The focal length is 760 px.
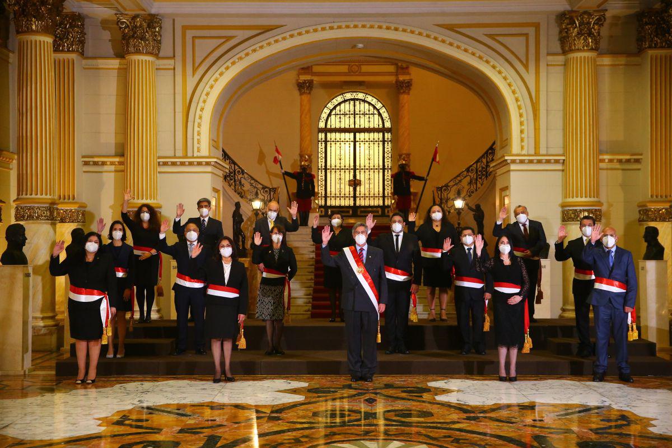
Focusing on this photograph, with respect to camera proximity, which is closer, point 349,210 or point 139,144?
point 139,144

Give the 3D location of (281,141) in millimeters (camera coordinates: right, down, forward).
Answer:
(-1296, -1967, 18109)

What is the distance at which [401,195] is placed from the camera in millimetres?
15156

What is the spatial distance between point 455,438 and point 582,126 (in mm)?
6592

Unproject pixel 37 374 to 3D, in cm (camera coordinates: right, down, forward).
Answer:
(-304, 153, 770)

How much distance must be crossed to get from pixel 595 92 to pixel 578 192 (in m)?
1.41

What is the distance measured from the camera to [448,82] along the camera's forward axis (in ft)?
58.7

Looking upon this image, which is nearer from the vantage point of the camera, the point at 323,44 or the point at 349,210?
the point at 323,44

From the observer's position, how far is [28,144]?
31.4ft

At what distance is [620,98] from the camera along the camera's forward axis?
35.0 ft

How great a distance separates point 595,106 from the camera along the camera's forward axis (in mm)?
10383

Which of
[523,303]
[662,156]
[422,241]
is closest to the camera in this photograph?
[523,303]

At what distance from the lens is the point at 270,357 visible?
786 centimetres

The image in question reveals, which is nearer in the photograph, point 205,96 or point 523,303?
point 523,303

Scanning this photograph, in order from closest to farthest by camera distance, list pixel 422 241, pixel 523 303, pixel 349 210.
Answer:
1. pixel 523 303
2. pixel 422 241
3. pixel 349 210

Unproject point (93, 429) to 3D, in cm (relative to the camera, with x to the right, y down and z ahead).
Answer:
(-169, 143, 525)

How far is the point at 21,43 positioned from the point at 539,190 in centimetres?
715

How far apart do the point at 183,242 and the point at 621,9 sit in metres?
6.87

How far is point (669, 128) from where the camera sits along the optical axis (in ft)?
34.0

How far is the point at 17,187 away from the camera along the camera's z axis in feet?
31.4

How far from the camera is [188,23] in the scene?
10758 millimetres

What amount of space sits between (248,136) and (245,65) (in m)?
7.33

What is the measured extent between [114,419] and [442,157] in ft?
43.6
